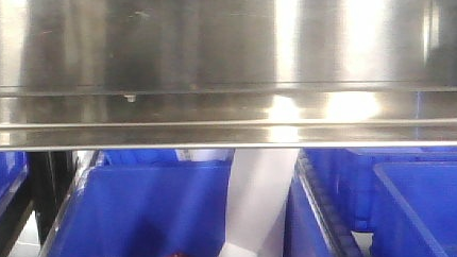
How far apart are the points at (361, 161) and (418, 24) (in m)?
0.75
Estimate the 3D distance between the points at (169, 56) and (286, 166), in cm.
60.4
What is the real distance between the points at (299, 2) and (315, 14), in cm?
1.0
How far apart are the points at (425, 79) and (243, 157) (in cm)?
61.4
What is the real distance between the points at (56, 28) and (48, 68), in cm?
2.1
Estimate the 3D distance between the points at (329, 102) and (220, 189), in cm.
60.4
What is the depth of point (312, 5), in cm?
25.4
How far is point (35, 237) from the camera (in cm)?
138.8
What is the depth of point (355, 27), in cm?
25.7
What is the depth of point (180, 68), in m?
0.26
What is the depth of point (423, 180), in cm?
90.0
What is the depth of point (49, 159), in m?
1.23
